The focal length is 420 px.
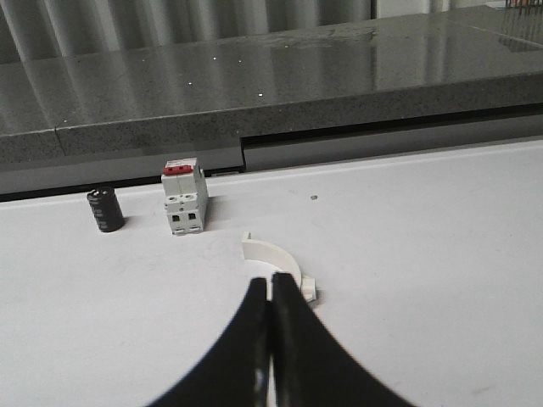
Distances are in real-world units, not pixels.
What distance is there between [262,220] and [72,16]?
865 millimetres

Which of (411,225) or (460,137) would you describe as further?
(460,137)

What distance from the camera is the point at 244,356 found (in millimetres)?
75

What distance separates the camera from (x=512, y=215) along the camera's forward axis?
0.428m

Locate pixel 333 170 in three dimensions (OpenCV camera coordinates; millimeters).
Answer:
(86, -32, 559)

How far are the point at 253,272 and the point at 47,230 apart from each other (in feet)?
0.901

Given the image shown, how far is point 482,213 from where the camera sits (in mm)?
436

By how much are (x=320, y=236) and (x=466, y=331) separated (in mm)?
164

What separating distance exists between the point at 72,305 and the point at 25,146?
264 mm

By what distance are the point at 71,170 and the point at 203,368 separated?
0.566 meters

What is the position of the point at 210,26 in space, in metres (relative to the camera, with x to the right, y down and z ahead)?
(-0.143, -0.412, 1.036)

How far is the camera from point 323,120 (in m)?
0.536

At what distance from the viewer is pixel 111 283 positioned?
15.92 inches

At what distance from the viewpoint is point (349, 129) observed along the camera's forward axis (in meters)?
0.570

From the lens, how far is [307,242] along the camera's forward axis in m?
0.427

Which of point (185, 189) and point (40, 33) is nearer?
point (185, 189)

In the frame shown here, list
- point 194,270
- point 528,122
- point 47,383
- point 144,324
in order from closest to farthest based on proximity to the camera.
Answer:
point 47,383 → point 144,324 → point 194,270 → point 528,122

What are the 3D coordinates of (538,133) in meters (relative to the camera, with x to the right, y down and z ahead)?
(0.370, -0.083, 0.579)

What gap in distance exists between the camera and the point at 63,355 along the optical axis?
0.333 m

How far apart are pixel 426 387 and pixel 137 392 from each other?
0.643 ft

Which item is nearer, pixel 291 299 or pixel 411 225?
pixel 291 299

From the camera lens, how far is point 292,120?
535 mm

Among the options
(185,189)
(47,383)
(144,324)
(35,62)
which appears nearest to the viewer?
(47,383)
